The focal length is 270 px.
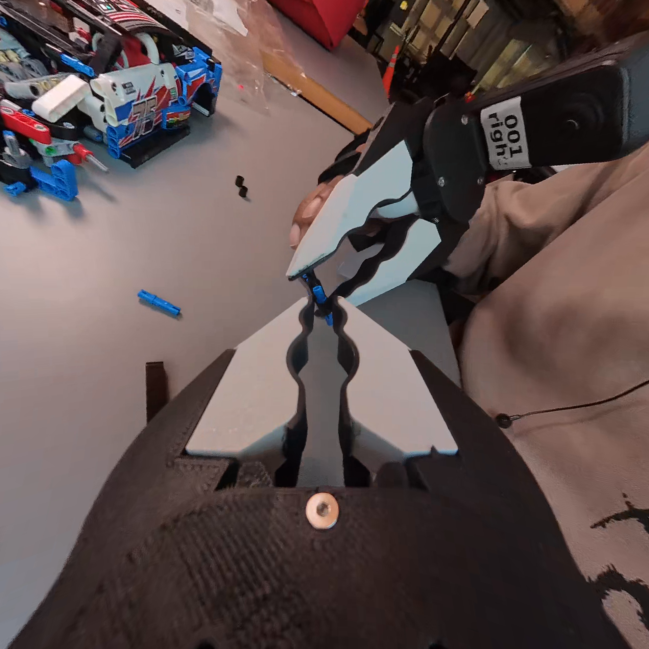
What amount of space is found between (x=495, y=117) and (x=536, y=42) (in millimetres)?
6894

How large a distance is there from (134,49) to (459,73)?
461.7 cm

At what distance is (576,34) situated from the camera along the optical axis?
4.174m

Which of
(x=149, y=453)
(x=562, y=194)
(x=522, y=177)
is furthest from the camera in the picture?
(x=522, y=177)

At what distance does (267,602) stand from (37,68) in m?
0.306

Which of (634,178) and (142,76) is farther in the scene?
(634,178)

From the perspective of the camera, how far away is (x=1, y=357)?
0.395 feet

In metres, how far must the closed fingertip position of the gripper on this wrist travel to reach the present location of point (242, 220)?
0.146

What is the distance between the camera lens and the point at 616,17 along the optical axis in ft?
12.708

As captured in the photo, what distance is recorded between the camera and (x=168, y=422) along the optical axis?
70mm

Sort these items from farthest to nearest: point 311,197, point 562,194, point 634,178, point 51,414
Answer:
point 562,194
point 634,178
point 311,197
point 51,414

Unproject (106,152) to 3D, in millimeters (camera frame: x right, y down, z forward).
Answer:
(-171, -135, 214)

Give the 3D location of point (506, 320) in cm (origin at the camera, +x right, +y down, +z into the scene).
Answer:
(19.2, -0.4, 28.7)

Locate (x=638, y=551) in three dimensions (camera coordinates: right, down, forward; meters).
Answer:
(0.175, 0.126, 0.151)

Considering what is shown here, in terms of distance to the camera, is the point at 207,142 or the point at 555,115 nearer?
the point at 555,115

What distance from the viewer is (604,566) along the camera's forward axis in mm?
157

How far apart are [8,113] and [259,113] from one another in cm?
31.0

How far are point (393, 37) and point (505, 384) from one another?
6.762 metres

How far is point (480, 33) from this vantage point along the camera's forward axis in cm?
443.1

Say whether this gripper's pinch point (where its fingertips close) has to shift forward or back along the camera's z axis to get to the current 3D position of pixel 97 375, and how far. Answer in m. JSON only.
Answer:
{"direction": "back", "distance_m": 0.019}

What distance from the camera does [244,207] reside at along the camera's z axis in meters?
0.261

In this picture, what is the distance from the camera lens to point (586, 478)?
180 millimetres

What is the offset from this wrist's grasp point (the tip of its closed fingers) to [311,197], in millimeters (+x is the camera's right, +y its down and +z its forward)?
(-9, -67, 21)

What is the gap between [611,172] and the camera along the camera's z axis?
0.868 ft

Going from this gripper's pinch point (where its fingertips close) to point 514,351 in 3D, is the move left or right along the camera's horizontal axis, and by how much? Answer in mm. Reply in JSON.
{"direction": "right", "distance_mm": 183}

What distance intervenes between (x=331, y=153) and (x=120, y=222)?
36.3 centimetres
